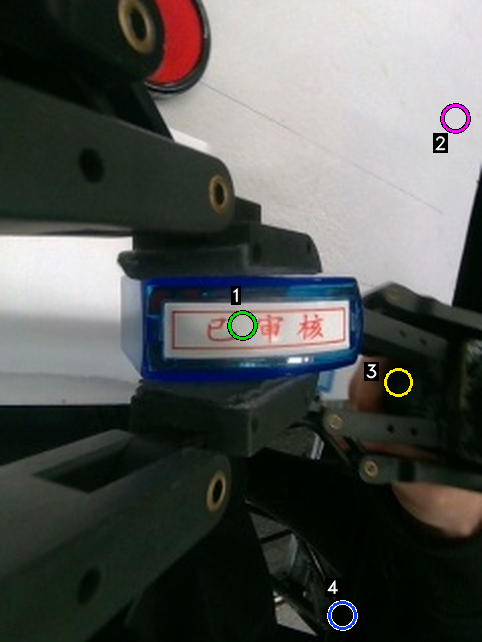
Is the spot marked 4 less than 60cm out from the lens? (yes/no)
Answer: Yes
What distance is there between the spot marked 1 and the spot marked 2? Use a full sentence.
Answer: Measured in 3D, the distance from the spot marked 1 to the spot marked 2 is 43.8cm.
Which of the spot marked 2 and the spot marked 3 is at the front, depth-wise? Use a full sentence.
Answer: For the spot marked 2 versus the spot marked 3, closer to the camera is the spot marked 3.
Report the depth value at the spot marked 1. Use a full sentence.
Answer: The depth at the spot marked 1 is 9.7cm.
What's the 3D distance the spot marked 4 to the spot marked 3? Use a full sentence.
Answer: In the real scene, the spot marked 4 and the spot marked 3 are separated by 22.3cm, point to point.
